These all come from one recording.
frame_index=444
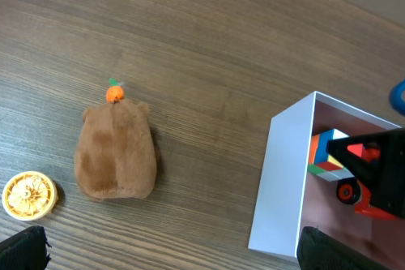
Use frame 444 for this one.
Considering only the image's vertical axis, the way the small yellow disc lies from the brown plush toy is down.
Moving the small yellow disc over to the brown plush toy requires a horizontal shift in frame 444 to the right.
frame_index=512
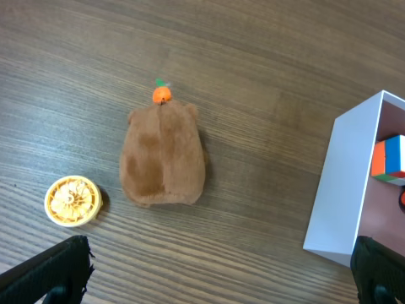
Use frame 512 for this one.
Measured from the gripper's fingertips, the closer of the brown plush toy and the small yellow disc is the brown plush toy.
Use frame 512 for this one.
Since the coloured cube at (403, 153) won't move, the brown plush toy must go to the right in the image to meet it.
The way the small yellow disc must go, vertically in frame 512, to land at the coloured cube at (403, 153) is up.
